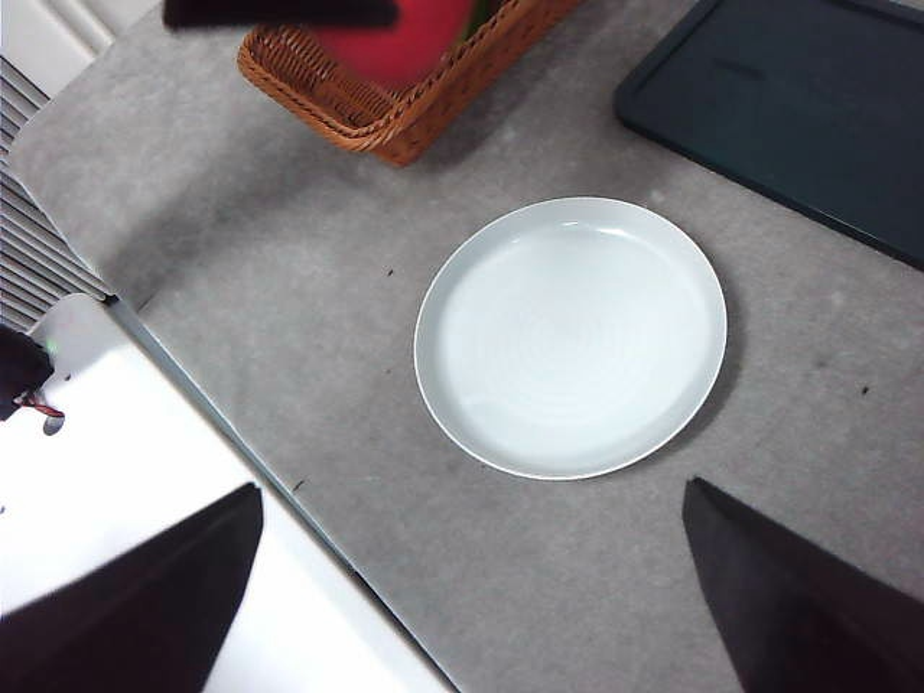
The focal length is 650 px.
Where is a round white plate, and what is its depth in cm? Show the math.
Pixel: (569, 338)
Edges: (415, 338), (725, 338)
Apparent size = 725 - 415 = 310 px
Actual size ≈ 18.4 cm
Depth = focal length * actual size / apparent size = 650 * 18.4 / 310 = 38.6 cm
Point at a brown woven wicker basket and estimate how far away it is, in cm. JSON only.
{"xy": [425, 104], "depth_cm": 44.3}
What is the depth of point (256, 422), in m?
0.444
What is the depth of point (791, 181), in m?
0.397
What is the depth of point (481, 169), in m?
0.481
